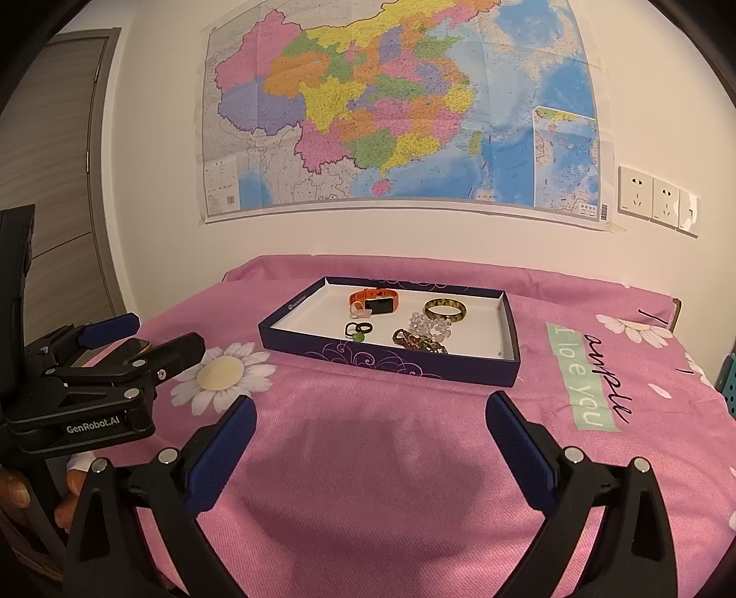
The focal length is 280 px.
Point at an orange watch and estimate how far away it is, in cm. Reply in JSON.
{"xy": [376, 300], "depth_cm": 39.6}
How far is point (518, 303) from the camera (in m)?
0.394
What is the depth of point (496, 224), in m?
0.441
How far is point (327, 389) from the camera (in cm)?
26.8
